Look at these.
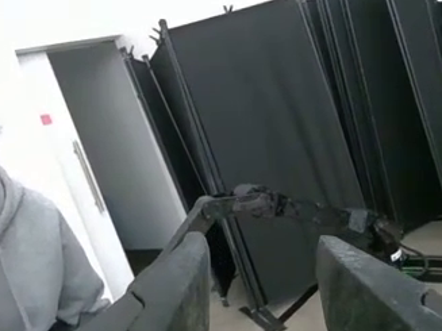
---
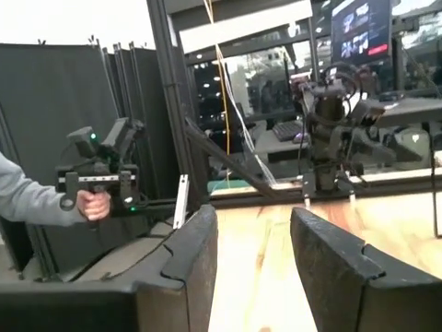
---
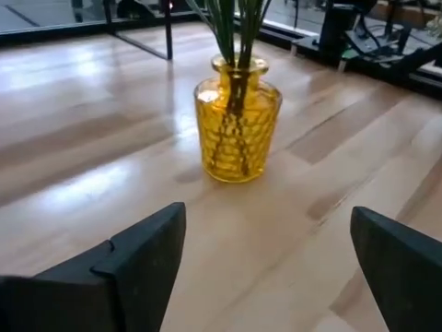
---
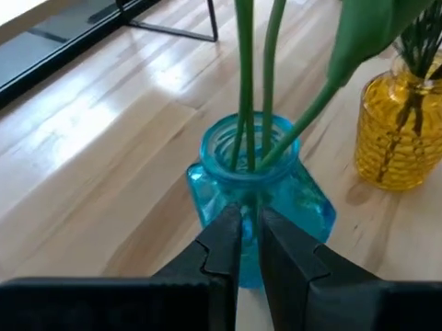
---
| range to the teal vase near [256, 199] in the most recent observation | 0.14 meters |
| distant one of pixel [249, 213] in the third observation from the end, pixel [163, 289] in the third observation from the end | pixel [249, 213] in the third observation from the end |
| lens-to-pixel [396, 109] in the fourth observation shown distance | 0.20 meters |
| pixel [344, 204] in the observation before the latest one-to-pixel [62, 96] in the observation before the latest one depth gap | 0.14 meters |
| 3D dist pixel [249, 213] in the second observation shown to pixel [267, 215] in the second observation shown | 0.05 meters |
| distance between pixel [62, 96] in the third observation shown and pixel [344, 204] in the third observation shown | 0.36 meters |
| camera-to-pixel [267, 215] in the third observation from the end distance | 0.72 meters |
